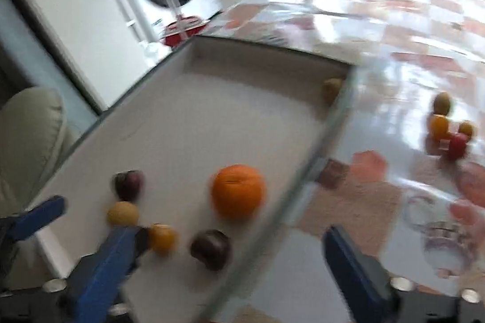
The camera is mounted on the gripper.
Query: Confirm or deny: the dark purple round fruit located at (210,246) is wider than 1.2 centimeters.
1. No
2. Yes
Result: 2.
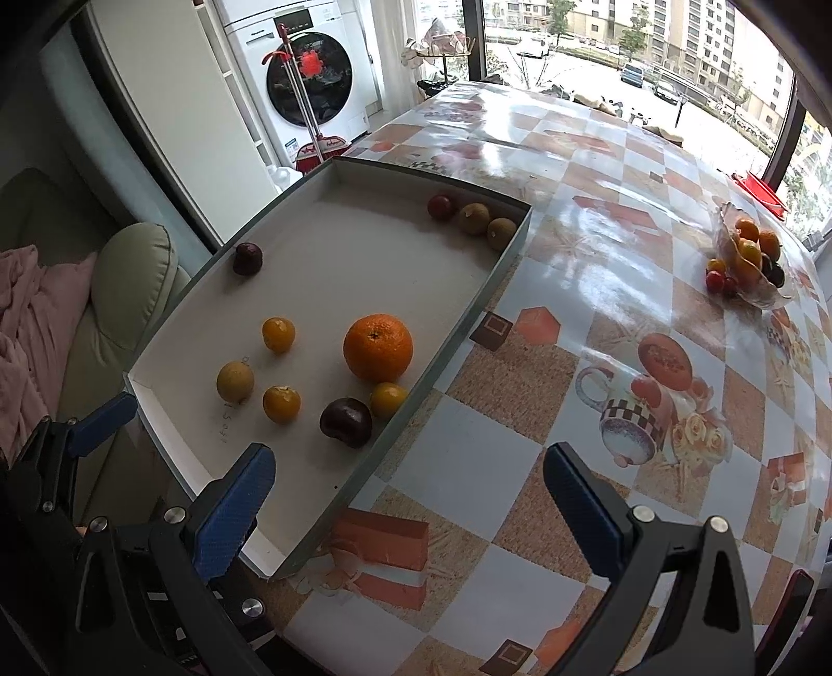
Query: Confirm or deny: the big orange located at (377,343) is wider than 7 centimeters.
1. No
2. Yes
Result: 1.
